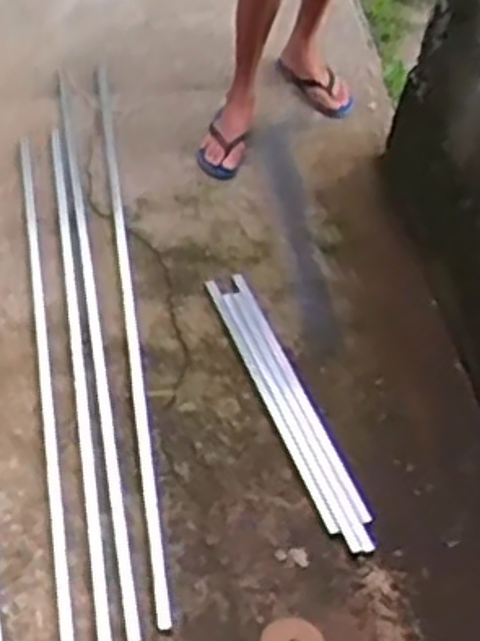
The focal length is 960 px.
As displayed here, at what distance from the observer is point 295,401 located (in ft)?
5.834

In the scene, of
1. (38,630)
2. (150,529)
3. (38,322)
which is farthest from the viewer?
(38,322)

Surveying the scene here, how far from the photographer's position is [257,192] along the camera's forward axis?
2139 millimetres

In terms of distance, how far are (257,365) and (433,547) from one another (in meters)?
0.487

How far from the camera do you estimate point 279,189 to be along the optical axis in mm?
2166

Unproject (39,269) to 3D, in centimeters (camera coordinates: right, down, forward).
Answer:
(-40.5, -10.3, 193.6)

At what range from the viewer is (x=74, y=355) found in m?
1.799

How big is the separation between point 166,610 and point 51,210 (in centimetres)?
91.5

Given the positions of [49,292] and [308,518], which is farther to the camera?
[49,292]

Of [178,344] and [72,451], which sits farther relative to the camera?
[178,344]

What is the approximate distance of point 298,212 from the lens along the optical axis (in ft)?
7.032

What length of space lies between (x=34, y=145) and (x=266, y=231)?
56.5cm

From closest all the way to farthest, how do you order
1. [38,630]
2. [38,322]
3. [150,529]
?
[38,630]
[150,529]
[38,322]

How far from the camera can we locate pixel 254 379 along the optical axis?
185.4cm

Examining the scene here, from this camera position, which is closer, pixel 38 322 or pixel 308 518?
pixel 308 518

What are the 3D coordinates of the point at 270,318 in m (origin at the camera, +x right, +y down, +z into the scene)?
(0.061, -0.004, 1.937)

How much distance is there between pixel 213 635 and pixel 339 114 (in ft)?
4.258

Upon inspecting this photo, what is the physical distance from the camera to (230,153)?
2151mm

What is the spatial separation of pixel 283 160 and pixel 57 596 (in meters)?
1.128

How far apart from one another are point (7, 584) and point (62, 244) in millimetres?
752

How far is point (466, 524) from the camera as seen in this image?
162.4cm

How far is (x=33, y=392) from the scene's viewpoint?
175.5 centimetres

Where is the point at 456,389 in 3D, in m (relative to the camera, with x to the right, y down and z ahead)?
(0.408, 0.132, 1.846)
